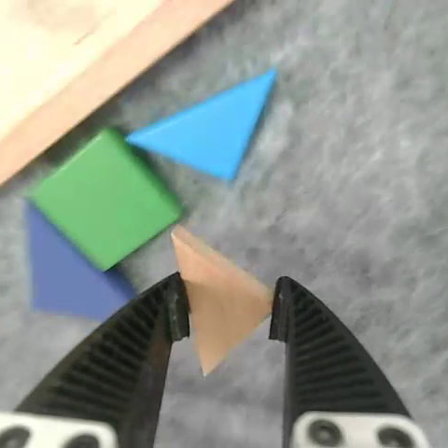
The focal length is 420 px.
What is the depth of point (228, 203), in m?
0.150
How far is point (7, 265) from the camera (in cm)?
16.7
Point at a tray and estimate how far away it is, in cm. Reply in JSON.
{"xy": [86, 89], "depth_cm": 12.5}
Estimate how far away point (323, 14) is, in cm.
12.1
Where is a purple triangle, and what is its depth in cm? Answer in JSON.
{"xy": [63, 271], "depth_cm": 15.6}
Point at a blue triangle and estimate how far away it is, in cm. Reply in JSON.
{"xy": [207, 135], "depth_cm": 13.1}
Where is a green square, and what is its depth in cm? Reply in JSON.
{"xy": [105, 198], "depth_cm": 14.2}
